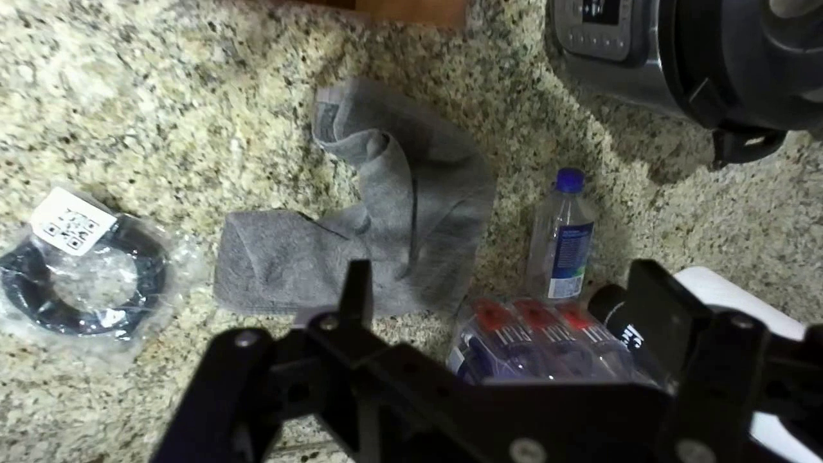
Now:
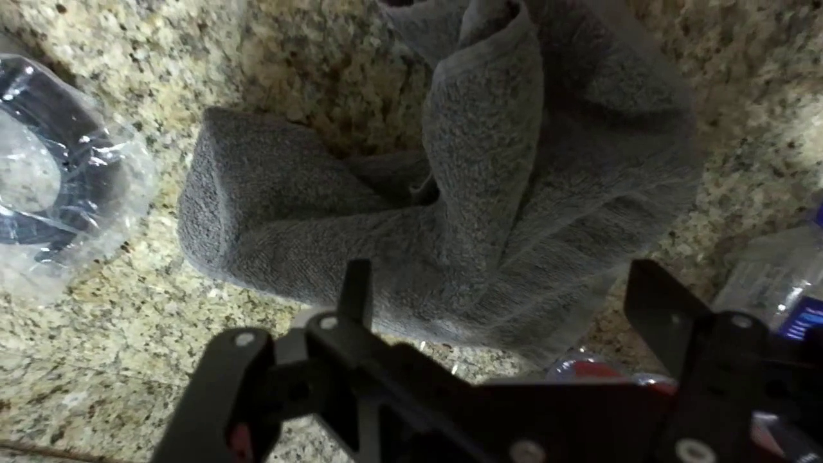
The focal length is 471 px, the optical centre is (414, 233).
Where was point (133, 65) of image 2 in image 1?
[176, 201]
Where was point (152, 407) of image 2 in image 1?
hidden
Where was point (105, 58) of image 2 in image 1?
[159, 202]
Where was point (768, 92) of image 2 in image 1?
[514, 133]
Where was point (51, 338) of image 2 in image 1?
[120, 402]
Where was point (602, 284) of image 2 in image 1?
[470, 251]
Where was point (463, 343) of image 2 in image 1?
[403, 312]
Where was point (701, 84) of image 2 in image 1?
[482, 137]
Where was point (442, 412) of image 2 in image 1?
on the gripper
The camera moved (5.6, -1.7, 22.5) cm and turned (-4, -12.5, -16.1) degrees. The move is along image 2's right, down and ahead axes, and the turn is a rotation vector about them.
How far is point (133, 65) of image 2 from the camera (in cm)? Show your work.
In image 1: (176, 201)
Lens distortion: small
With the camera's turn undone = (176, 201) rotated by (4, 12.5, 16.1) degrees = (312, 125)
Parallax in x = 312 − 133 = 179 px
Pixels from centre = 312 − 414 = -102 px
Depth = (focal length × move right − pixels from centre × move ahead) ÷ parallax = (471 × 5.6 − (-102) × 22.5) ÷ 179 = (2637.6 − (-2295)) ÷ 179 = 4932.6 ÷ 179 = 27.6 cm
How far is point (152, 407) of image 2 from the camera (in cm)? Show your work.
In image 1: hidden, so can't triangulate
Depth ≈ 40.6 cm
